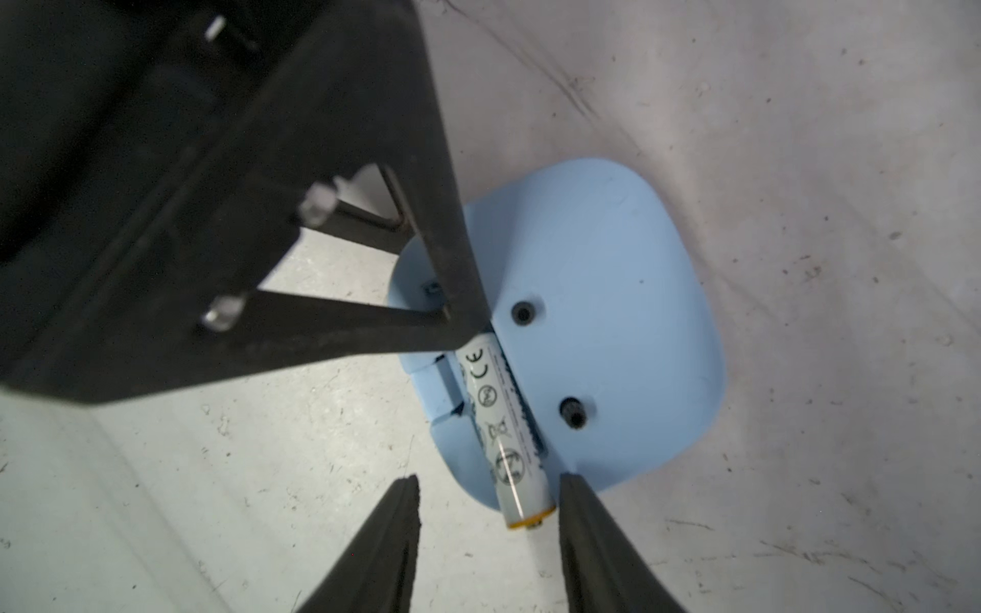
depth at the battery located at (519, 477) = 9.0 centimeters
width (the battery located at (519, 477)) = 1.4 centimeters
